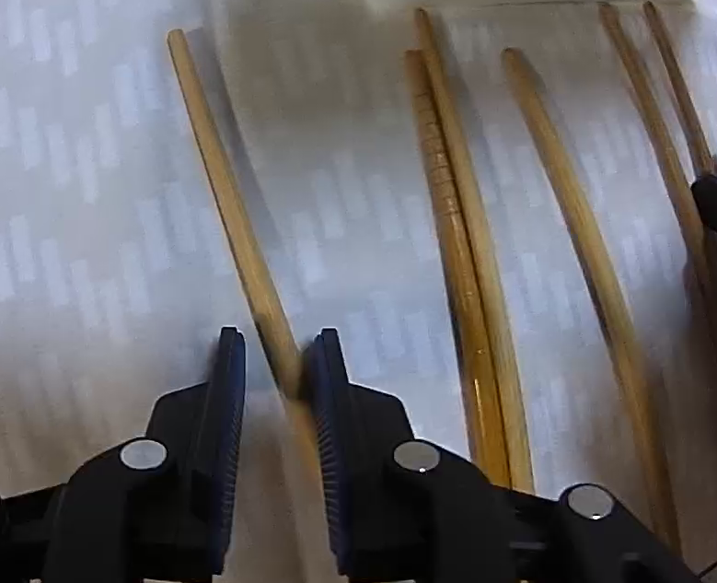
- What distance is point 231,437 from the camera at? Roughly is fine.
- 9 cm
- Seen from the camera, which is farther off, point 588,377 or point 13,319?
- Point 588,377
- Point 648,359 — depth? Roughly is fine.
- 15 cm
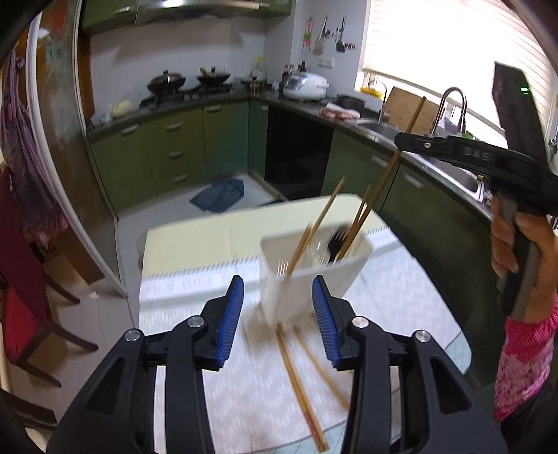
- What distance is point 354,147 from the camera at? Roughly is fine.
- 95 cm
- Seen from the camera, which is farther off, point 308,89 or point 449,263?
- Point 308,89
- Point 298,157 — depth? Roughly is fine.
- 133 cm
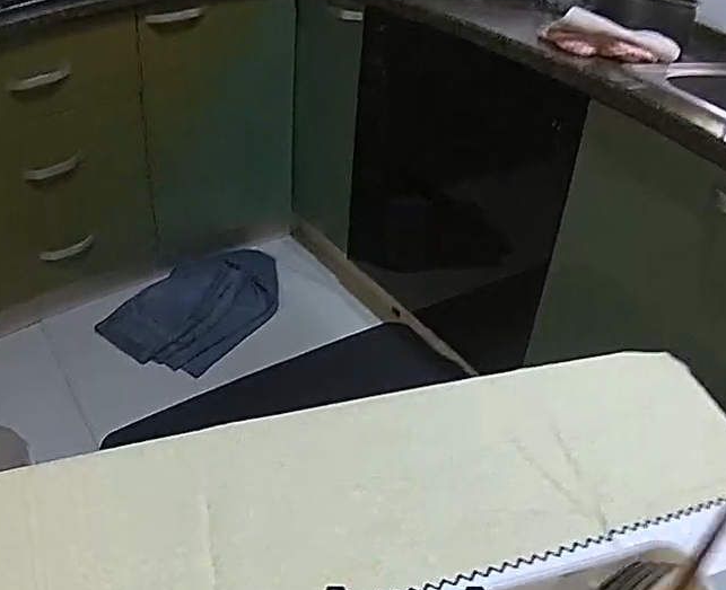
- What distance is point 94,248 from the camera at? Roughly is fine.
- 167 cm
- Point 396,194 — depth? Roughly is fine.
- 151 cm
